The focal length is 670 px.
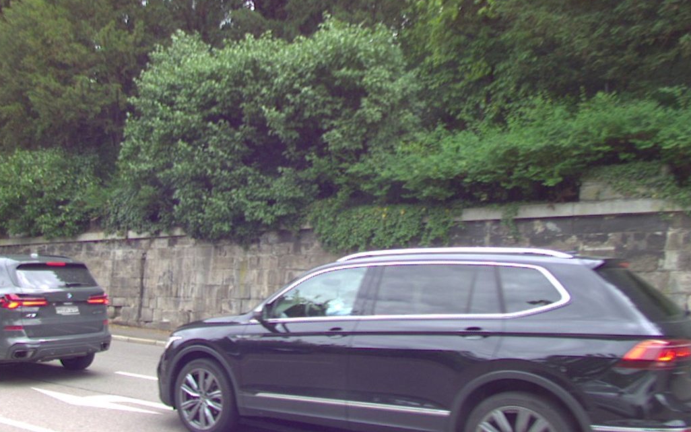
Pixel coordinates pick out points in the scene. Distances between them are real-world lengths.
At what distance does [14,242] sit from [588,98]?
52.6 feet

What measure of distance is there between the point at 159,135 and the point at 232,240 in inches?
113

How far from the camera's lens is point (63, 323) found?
854 cm

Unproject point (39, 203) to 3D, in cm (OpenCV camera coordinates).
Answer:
(-842, -40, 1748)

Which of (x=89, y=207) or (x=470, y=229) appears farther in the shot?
(x=89, y=207)

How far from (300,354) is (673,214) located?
23.8ft

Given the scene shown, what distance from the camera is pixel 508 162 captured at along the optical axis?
11.4 metres

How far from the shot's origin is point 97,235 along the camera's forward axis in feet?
56.3

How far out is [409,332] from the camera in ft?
16.5

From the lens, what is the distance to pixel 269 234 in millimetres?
14008

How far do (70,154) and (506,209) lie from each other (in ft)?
43.1

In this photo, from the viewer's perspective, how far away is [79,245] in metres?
17.7

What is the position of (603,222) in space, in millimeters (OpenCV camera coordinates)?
(3753, 117, 10958)

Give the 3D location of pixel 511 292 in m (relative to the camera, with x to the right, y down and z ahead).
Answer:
(1.12, 0.52, 4.92)

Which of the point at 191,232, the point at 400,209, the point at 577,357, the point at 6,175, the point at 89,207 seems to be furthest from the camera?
the point at 6,175

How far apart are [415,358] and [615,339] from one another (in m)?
1.25

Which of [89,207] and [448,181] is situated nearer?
[448,181]

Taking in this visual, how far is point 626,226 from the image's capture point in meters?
10.8

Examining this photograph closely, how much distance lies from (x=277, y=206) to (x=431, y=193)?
4360mm

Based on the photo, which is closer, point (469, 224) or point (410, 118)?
point (469, 224)

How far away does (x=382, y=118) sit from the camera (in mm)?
12656

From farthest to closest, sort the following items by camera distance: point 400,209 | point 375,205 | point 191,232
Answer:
1. point 191,232
2. point 375,205
3. point 400,209

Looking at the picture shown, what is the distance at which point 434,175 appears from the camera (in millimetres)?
11722
